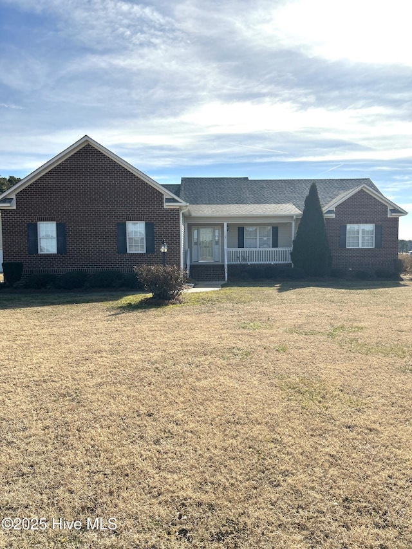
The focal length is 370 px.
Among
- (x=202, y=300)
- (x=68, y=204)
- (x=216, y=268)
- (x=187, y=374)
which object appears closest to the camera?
(x=187, y=374)

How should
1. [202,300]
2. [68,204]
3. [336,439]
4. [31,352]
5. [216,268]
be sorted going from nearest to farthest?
[336,439] < [31,352] < [202,300] < [68,204] < [216,268]

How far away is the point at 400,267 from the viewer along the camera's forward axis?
1972cm

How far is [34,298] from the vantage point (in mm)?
13000

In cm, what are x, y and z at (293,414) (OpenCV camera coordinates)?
(100, 160, 426)

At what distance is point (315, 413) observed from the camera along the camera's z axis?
14.0ft

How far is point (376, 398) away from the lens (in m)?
4.69

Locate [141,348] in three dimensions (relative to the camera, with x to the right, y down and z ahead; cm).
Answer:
(-116, 134, 673)

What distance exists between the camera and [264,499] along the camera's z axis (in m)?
2.92

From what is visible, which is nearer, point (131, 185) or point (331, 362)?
point (331, 362)

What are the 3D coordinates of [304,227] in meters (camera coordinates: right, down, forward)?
(4.95, -2.37, 18.77)

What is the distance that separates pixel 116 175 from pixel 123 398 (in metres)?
12.7

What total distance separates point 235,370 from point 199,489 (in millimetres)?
2659

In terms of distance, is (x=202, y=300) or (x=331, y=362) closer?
(x=331, y=362)

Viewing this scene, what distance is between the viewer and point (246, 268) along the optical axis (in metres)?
19.0

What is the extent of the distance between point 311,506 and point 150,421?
190cm

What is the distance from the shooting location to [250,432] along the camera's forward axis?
387 centimetres

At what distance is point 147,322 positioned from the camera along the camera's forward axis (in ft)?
29.3

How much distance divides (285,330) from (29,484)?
5922 mm

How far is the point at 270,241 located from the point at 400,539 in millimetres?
18793

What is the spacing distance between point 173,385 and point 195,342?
6.73 ft

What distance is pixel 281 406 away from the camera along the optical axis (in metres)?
4.45

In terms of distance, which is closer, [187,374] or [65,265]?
[187,374]
